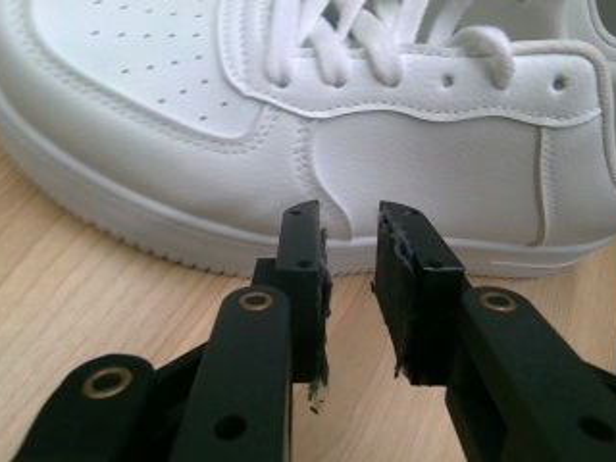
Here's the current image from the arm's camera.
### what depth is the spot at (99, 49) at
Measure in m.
0.121

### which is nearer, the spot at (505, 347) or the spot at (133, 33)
spot at (505, 347)

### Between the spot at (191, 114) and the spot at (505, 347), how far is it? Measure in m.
0.101

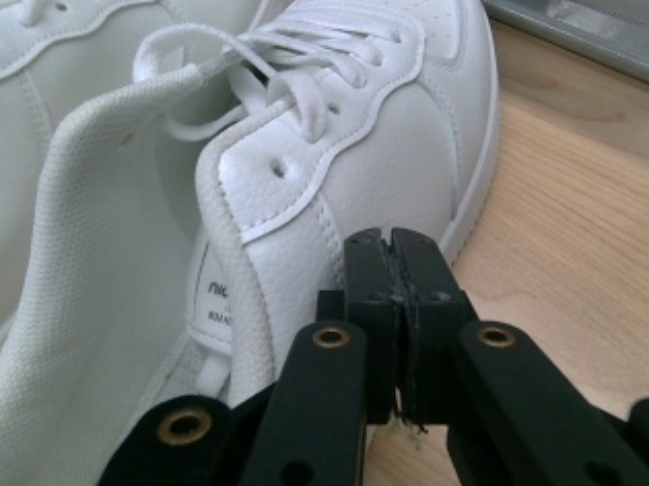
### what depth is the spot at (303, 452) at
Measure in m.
0.050

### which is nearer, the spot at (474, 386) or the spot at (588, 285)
spot at (474, 386)

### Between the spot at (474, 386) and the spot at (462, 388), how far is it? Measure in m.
0.006

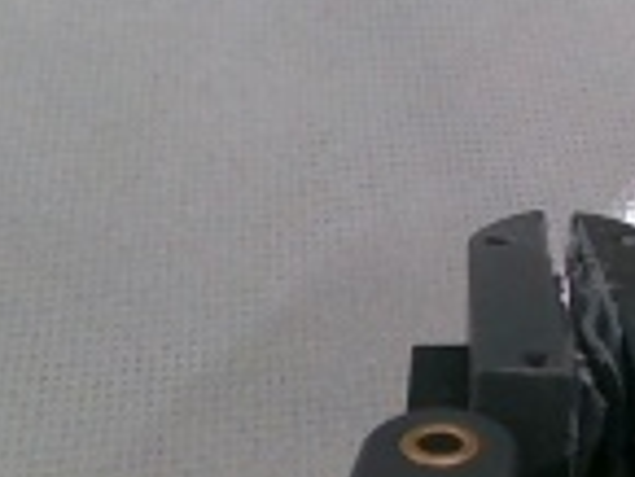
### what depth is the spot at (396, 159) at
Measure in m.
0.139

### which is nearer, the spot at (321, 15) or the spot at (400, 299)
spot at (400, 299)

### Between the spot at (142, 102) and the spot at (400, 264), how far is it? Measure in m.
0.046

